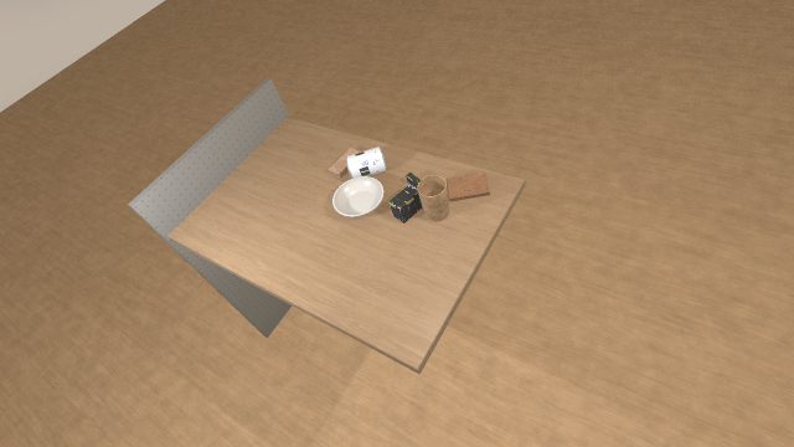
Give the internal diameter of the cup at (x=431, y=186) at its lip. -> 2.7 in.
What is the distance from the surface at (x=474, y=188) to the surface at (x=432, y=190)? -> 4.7 in.
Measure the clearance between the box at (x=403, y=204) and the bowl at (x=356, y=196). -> 1.5 in.
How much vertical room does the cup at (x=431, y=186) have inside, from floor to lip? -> 3.9 in.
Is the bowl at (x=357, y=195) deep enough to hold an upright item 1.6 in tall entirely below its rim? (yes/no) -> No.
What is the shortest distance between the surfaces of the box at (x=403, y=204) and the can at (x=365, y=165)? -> 5.1 in.
